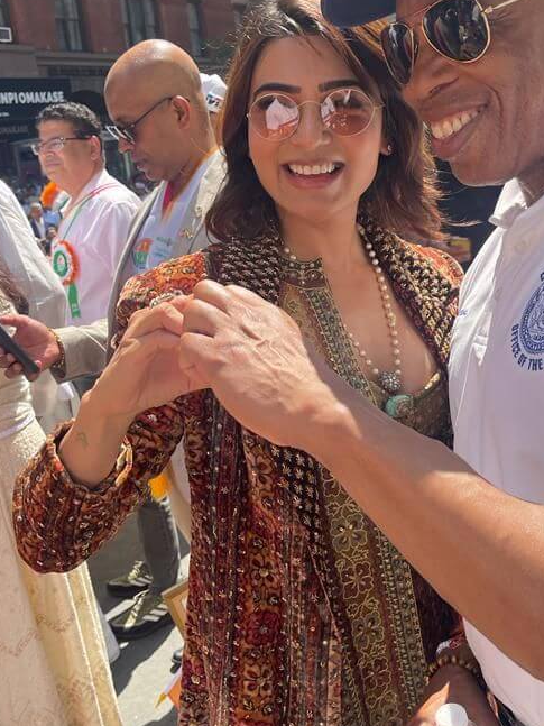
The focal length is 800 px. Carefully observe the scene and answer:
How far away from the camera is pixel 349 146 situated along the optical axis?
1778 mm

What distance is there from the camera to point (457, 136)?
4.12 ft

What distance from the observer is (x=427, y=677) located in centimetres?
167

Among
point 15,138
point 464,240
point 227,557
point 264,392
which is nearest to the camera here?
point 264,392

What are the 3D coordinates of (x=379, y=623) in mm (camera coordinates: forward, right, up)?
(1658, 221, -534)

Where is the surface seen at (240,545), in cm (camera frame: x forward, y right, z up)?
(160, -6, -36)

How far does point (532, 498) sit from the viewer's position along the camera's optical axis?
42.8 inches

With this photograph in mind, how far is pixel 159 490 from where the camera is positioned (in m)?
3.37

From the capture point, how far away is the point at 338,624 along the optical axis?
158 centimetres

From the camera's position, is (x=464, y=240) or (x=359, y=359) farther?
(x=464, y=240)

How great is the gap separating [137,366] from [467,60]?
700 mm

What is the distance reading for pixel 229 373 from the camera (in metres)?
1.03

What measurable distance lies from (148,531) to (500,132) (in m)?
3.35

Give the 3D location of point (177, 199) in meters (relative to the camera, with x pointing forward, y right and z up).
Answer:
(3.33, -0.39, 0.68)

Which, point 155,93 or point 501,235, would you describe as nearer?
point 501,235

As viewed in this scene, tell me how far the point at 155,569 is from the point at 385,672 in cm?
268

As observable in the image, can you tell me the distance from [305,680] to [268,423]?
0.81m

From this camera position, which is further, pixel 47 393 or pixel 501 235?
pixel 47 393

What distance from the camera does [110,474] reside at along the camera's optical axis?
1.49 meters

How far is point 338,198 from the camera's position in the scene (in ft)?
5.88

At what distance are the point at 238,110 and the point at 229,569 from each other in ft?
3.41

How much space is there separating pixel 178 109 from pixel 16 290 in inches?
40.0

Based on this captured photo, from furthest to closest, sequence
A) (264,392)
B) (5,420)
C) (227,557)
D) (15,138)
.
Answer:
(15,138) → (5,420) → (227,557) → (264,392)
